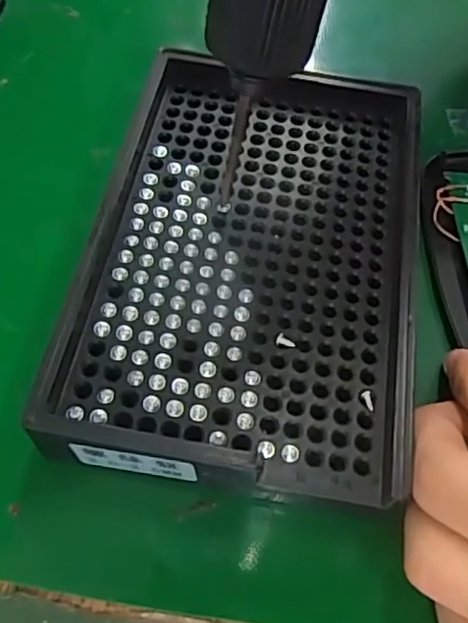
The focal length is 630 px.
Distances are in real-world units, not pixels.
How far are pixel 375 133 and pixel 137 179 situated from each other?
0.08m

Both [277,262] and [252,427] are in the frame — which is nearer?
[252,427]

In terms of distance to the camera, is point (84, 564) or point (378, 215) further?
point (378, 215)

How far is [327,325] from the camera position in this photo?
17.3 cm

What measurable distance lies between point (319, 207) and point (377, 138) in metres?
0.04

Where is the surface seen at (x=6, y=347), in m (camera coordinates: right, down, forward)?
(-0.064, 0.010, 0.179)

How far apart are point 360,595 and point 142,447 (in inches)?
2.50

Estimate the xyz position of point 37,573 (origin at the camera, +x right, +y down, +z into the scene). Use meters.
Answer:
(-0.047, 0.062, 0.153)

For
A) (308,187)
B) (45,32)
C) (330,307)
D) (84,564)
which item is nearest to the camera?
(84,564)

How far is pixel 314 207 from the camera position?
0.19 m

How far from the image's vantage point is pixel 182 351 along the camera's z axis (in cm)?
16.7

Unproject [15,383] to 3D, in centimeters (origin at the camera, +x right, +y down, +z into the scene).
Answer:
(-6.0, 1.9, 17.4)

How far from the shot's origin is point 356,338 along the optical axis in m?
0.17

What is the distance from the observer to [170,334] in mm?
169

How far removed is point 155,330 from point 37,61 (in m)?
0.14

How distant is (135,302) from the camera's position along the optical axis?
0.566ft

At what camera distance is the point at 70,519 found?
0.520ft

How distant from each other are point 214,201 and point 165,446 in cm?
7.7

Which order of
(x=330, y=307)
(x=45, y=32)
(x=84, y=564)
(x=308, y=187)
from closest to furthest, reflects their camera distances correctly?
1. (x=84, y=564)
2. (x=330, y=307)
3. (x=308, y=187)
4. (x=45, y=32)

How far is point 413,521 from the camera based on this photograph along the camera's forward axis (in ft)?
0.46

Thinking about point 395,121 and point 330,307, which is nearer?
point 330,307

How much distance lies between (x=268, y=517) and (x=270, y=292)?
60 mm

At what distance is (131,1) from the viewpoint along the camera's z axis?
25.6 centimetres
